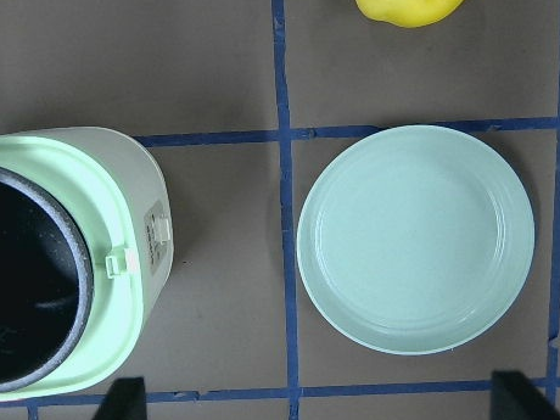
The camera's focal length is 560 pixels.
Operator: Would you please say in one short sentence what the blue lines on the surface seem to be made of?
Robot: The blue lines seem to be made of adhesive tape.
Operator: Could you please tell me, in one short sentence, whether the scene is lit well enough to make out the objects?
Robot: Yes, the lighting is good enough to see the objects clearly.
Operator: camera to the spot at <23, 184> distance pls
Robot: 30.6 centimeters
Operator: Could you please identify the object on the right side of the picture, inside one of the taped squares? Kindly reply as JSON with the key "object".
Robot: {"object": "plate"}
